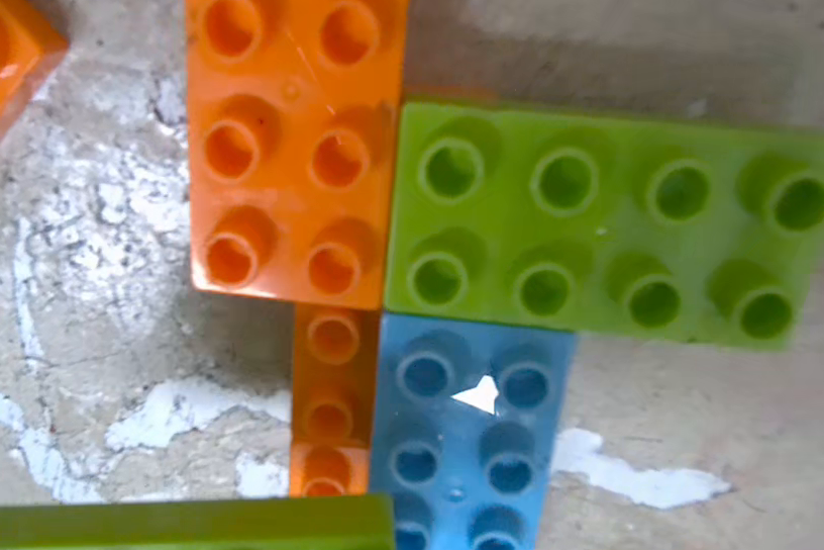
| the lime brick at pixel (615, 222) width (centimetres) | 3.1 |
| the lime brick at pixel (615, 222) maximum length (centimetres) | 6.3 |
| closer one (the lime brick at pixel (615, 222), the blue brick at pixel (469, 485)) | lime brick |
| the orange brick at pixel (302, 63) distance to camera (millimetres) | 98 |
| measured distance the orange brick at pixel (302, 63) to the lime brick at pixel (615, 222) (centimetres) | 5.1 |
